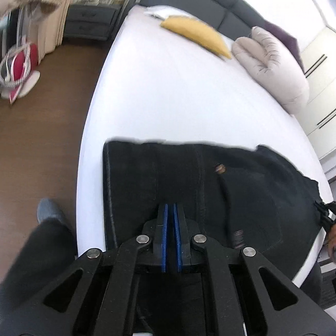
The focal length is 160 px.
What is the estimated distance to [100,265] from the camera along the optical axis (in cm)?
6.0

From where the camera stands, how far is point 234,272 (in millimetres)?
64

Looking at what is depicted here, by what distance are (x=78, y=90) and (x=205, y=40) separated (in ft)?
3.189

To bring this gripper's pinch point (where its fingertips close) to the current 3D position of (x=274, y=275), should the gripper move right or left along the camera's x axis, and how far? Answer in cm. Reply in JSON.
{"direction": "right", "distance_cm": 4.4}

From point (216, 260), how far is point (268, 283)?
30 mm

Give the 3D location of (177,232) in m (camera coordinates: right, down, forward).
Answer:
(0.006, 0.037, 0.087)

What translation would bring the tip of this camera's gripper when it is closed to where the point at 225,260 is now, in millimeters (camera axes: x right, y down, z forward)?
(24, 4, -70)

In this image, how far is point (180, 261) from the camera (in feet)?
0.218

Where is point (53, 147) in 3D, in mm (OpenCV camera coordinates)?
(-673, -124, 763)

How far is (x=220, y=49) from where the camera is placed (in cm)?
63.0

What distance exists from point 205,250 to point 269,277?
0.035m

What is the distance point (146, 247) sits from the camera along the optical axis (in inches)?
2.89

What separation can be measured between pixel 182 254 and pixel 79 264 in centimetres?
5.0

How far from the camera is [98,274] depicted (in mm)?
56

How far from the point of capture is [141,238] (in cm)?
7.8

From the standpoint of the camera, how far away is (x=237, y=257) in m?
0.067

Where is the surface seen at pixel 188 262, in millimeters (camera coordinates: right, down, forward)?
(9, 44, 65)

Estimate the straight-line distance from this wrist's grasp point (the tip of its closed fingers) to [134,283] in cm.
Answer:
8.0

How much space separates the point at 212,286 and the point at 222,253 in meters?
0.021

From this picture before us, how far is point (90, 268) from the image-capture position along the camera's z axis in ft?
0.179
